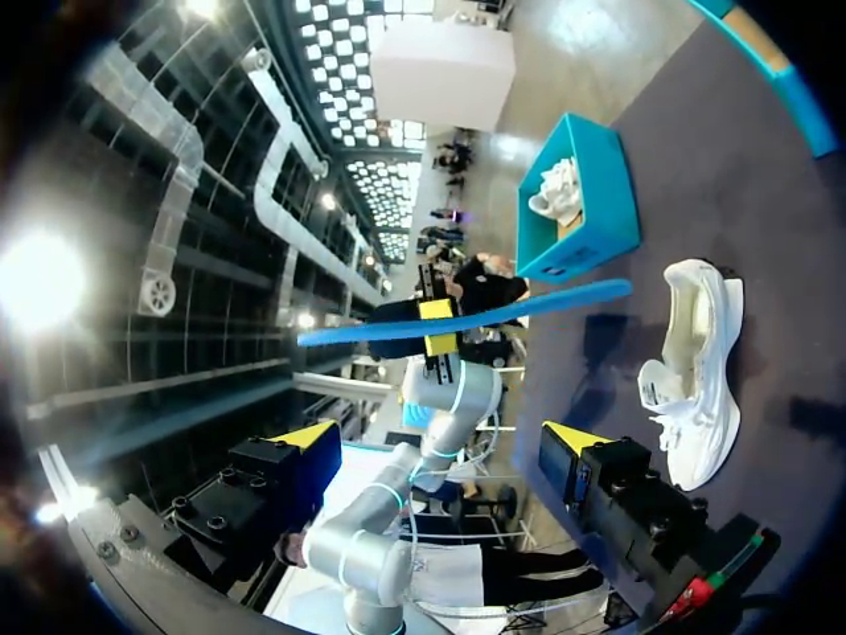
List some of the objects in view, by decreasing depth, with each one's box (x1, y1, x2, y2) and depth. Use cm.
- silver ventilation duct: [249, 69, 383, 306]; 486.8 cm
- teal box: [517, 114, 641, 283]; 40.5 cm

